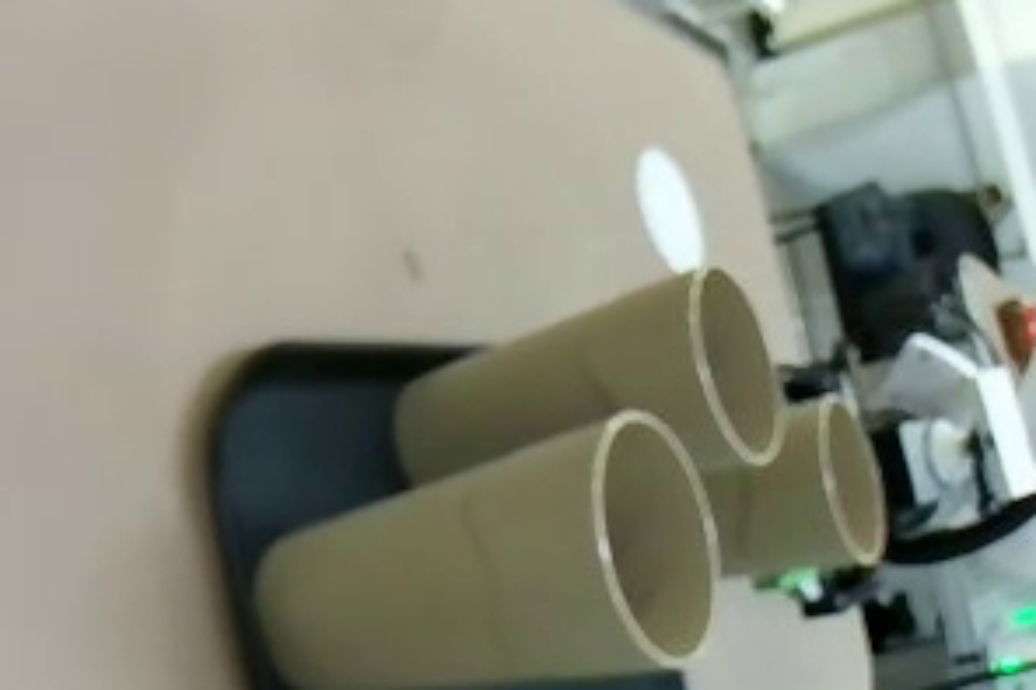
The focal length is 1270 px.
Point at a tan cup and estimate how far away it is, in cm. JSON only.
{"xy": [554, 562], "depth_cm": 39.1}
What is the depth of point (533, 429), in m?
0.532
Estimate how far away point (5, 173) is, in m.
0.397
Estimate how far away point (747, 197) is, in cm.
108.8
